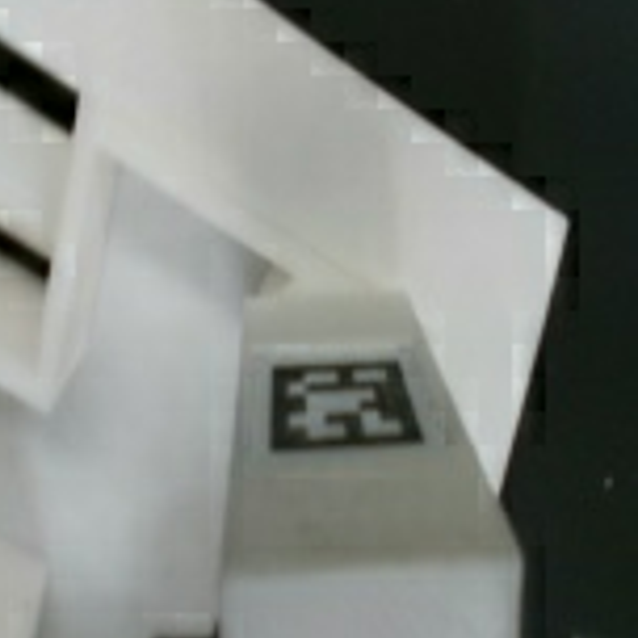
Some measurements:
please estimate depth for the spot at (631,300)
~16.4 cm
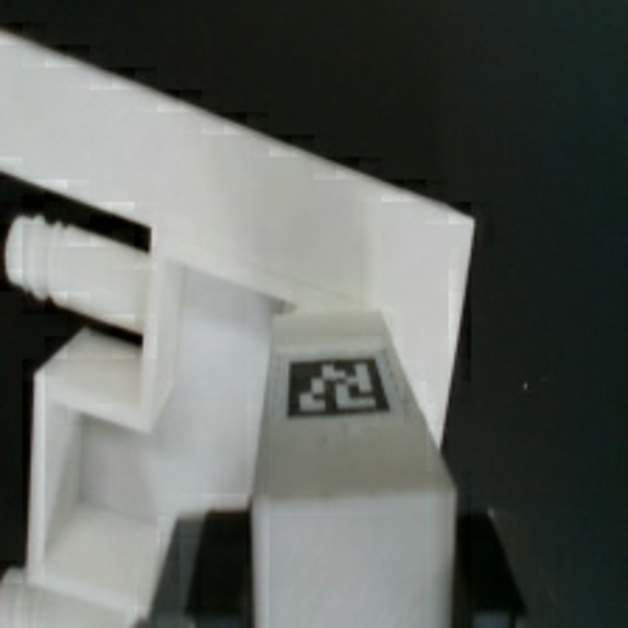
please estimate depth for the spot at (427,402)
~13.7 cm
